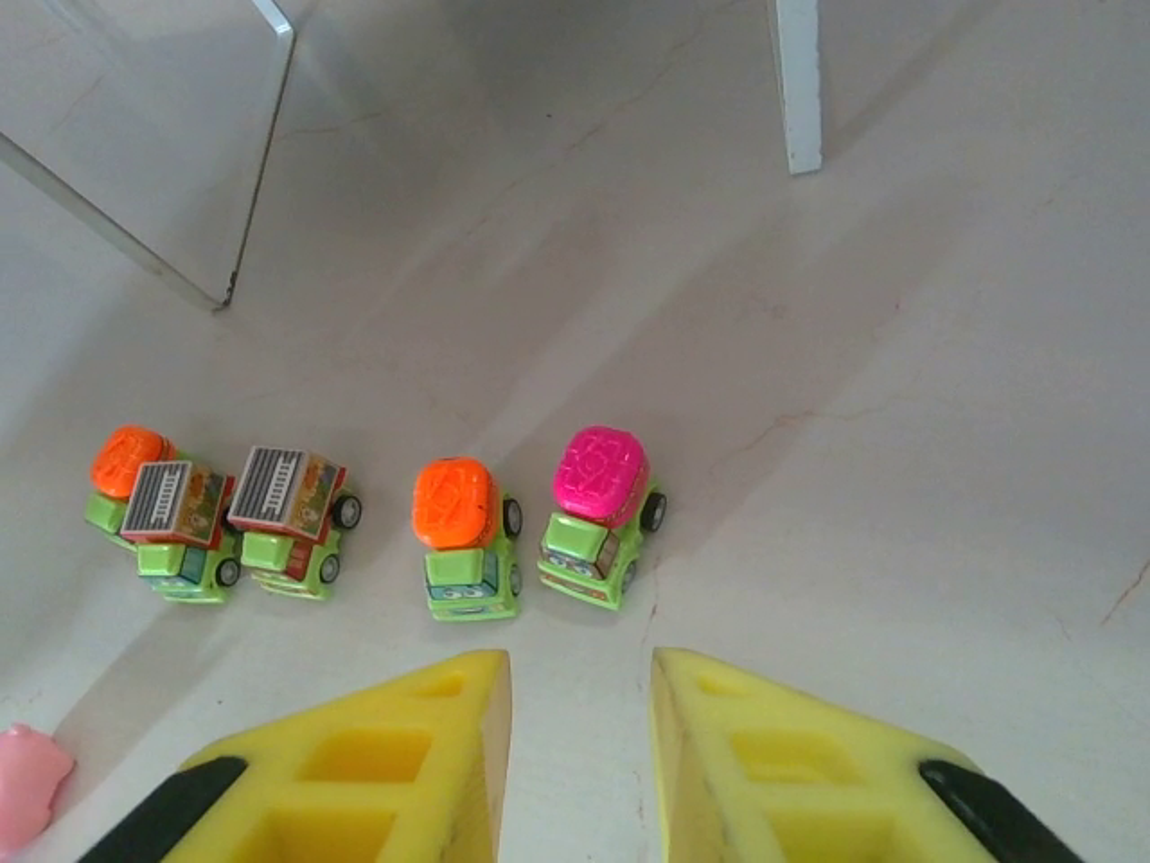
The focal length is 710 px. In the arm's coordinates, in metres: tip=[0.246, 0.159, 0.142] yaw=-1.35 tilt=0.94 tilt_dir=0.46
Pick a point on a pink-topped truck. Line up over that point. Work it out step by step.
Pink-topped truck: at (608, 495)
Going straight down, the gripper lands at: (715, 726)
Offset right in the image: about -0.023 m
Offset up in the image: about 0.063 m
Image right, in the arm's axes = (cos(yaw), sin(yaw)) = (cos(-1.35), sin(-1.35)) = (0.219, -0.976)
Image up, in the arm's axes = (-sin(yaw), cos(yaw)) = (0.976, 0.219)
Move = offset right * image right + offset up * image up = -0.023 * (0.219, -0.976) + 0.063 * (0.976, 0.219) = (0.056, 0.036) m
Target = tip + move = (0.246, 0.159) + (0.056, 0.036) = (0.302, 0.195) m
Length of the move = sqrt(0.056^2 + 0.036^2) = 0.067 m
Lined up before the move (within 0.02 m)? 0.067 >= 0.02, so no
